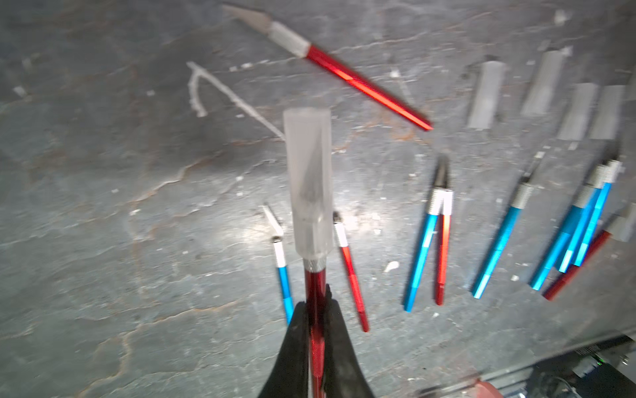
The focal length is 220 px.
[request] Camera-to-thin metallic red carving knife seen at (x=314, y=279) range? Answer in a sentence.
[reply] Its depth is about 7.7 centimetres.
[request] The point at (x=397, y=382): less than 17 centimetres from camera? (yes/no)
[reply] no
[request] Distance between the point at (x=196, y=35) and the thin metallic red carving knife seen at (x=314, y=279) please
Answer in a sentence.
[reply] I get 12.1 centimetres.
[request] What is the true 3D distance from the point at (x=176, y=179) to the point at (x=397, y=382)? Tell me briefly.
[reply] About 29.8 centimetres, straight-line.
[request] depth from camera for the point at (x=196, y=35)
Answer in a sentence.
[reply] It's 11.0 centimetres away.
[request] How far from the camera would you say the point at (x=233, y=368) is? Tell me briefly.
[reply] About 18.8 centimetres.
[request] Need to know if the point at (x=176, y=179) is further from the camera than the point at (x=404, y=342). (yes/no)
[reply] no
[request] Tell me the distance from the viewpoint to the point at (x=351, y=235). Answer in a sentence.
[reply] The depth is 17.1 centimetres.
